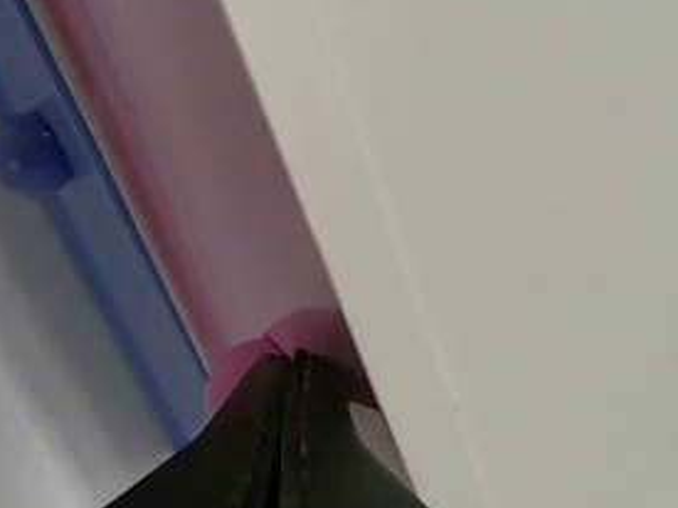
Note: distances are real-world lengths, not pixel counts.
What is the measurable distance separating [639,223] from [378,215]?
4.8 cm

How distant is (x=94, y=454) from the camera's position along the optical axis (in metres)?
0.279

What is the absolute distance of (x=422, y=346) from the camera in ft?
0.416

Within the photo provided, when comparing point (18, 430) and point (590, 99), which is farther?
point (18, 430)

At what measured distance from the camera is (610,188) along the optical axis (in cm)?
13.9

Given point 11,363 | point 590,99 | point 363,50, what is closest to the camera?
point 363,50

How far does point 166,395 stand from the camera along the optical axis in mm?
268

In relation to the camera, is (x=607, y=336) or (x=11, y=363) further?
(x=11, y=363)

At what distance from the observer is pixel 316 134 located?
0.364ft

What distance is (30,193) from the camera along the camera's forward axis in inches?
8.57

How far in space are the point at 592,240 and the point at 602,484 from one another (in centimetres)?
4.1

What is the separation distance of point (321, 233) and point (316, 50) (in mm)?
21

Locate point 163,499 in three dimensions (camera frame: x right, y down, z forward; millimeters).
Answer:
(-16, 23, 89)

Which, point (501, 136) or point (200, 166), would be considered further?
point (200, 166)

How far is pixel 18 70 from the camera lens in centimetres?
21.1

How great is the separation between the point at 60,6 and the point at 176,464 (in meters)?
0.093

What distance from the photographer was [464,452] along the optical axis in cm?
13.5

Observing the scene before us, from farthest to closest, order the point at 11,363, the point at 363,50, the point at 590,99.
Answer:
the point at 11,363 → the point at 590,99 → the point at 363,50

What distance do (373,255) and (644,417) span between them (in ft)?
0.208

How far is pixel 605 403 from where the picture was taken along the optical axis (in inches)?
5.87

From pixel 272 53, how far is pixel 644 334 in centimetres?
7.9

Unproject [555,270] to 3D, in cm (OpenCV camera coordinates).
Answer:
(3.1, 0.2, 13.7)

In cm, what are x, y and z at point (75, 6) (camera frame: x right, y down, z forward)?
(-4.3, -4.0, 15.6)
